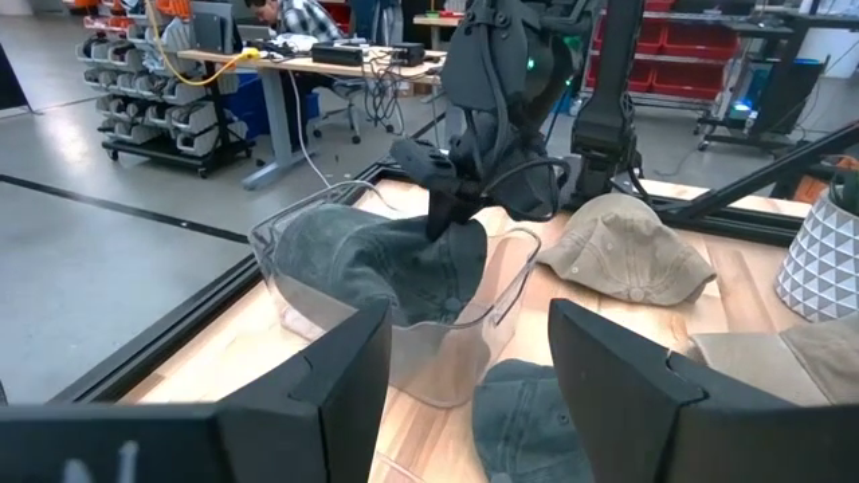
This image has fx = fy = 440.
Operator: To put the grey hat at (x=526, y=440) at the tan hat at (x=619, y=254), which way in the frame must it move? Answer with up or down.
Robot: up
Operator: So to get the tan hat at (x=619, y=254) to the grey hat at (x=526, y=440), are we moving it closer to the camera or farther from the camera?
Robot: closer
